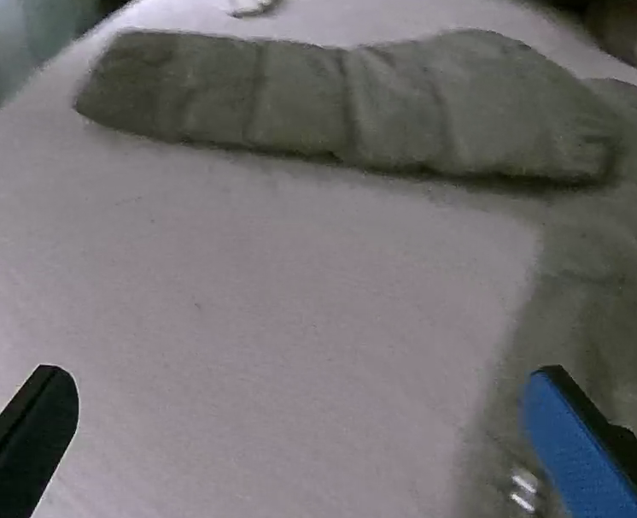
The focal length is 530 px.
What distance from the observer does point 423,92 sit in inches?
14.87

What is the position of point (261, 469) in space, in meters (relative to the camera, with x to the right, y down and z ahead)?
(-0.026, 0.099, 0.232)

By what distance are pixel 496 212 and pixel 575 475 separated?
11.24 inches

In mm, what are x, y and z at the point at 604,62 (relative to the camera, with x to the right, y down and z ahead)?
(350, -229, 538)

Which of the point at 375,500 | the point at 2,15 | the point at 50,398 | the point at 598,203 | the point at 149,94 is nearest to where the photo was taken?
the point at 50,398

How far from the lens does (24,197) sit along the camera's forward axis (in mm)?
332

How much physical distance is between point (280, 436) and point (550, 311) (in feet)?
0.504

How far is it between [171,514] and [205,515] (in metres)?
0.016

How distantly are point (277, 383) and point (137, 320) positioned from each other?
85mm

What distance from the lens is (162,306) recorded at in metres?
0.284

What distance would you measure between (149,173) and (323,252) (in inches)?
5.39

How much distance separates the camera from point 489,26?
534 millimetres

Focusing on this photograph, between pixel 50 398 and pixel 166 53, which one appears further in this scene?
pixel 166 53

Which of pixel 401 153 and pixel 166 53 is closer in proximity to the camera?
pixel 401 153

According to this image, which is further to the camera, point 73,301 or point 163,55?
point 163,55

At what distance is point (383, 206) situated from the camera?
347mm

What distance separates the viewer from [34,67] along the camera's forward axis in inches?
31.42

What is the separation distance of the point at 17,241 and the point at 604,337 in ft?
1.184

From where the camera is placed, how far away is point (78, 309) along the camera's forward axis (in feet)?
0.916

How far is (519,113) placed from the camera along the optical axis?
0.344 m

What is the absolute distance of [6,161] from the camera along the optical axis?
356 mm

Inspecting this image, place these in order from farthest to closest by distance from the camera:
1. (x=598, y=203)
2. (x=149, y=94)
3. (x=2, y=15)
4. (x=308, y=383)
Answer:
(x=2, y=15) → (x=149, y=94) → (x=598, y=203) → (x=308, y=383)

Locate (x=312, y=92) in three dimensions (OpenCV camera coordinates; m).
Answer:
(-0.004, -0.126, 0.387)
